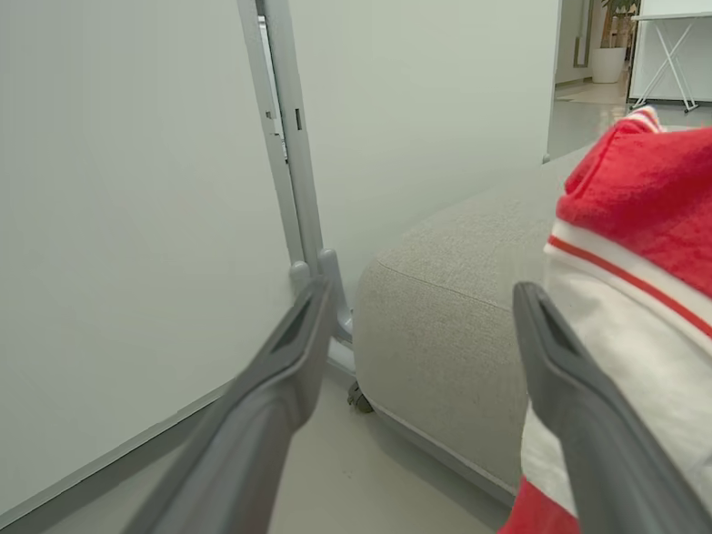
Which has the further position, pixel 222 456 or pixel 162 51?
pixel 162 51

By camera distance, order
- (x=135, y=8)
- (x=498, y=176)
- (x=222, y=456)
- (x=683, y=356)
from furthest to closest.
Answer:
(x=498, y=176)
(x=135, y=8)
(x=683, y=356)
(x=222, y=456)

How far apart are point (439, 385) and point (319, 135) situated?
19.53 inches

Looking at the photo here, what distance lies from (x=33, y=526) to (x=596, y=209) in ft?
2.850

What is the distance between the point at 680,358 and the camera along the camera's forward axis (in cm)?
14.1

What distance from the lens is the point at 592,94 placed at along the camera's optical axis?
3.843m

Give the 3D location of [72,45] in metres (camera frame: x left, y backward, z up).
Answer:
(0.325, -0.540, 0.256)

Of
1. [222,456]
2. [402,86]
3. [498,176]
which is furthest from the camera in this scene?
[498,176]

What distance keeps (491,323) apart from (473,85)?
0.788 meters

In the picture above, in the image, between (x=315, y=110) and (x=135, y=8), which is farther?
(x=315, y=110)

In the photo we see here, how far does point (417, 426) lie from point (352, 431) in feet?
0.688

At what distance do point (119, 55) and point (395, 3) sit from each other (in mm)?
503

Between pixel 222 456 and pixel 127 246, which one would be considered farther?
pixel 127 246

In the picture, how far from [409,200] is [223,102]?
0.462 metres

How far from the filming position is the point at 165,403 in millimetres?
736

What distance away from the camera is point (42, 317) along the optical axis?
1.943 ft

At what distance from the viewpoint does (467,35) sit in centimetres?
98.8

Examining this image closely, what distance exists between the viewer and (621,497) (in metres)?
0.056

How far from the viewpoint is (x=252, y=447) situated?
0.221 feet

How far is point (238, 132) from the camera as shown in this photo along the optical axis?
70.4 cm

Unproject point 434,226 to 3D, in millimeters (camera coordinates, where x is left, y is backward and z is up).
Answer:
(-111, -621, 57)

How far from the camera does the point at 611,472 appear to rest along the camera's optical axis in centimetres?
5.8

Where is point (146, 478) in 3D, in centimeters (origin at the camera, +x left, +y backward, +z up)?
(32.7, -72.8, -33.3)
